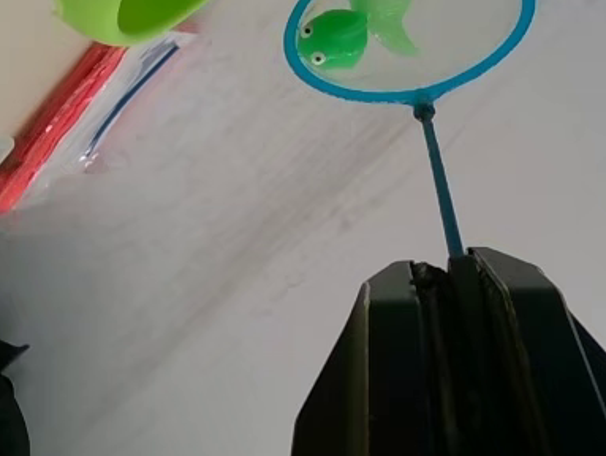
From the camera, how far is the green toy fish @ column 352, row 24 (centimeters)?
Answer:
17.0 centimeters.
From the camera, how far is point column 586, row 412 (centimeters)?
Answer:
5.9 centimeters.
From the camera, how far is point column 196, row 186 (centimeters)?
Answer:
75.1 centimeters.
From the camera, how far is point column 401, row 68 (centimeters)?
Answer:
19.4 centimeters.
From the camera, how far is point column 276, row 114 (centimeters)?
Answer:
68.3 centimeters.
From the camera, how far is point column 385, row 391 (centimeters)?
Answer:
6.4 centimeters.
